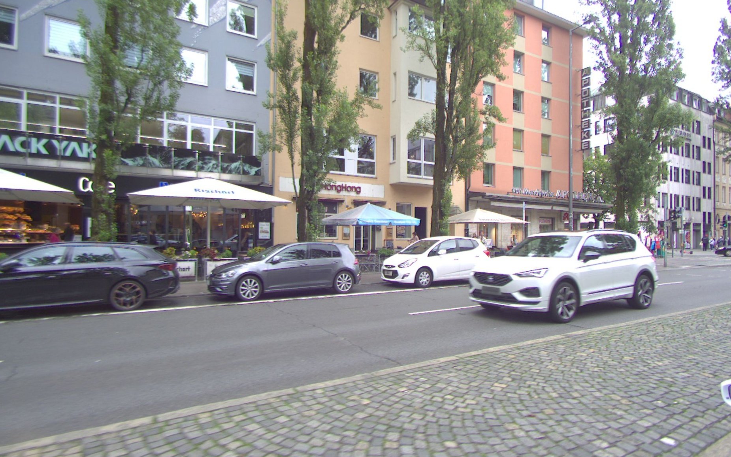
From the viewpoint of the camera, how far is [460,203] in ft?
90.7

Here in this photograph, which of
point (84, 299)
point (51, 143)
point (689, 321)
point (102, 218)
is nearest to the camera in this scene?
point (689, 321)

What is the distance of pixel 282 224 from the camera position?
21.2 meters

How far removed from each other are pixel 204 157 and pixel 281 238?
18.6ft

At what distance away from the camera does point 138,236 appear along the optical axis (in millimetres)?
18254

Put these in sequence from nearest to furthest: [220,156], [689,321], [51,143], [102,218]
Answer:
[689,321]
[102,218]
[51,143]
[220,156]

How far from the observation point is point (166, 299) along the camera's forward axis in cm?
945

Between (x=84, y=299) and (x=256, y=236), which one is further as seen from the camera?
(x=256, y=236)

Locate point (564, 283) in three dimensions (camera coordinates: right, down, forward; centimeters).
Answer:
(361, 95, 707)

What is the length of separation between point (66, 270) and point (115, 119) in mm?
6536

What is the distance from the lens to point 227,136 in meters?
24.2

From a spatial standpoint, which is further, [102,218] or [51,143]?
[51,143]

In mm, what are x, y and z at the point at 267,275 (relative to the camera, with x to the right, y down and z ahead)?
(-2473, 1136, 9809)

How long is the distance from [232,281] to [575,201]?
1178 inches

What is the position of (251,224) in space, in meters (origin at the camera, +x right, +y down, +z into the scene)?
(-6.09, -0.21, 20.78)

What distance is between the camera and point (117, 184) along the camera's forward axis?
17.2 meters

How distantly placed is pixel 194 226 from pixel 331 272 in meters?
19.7

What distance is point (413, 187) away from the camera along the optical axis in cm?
2567

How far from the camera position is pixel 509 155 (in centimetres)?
3007

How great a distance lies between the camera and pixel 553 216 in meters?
32.7

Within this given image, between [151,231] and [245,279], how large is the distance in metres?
10.2

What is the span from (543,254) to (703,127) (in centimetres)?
6497
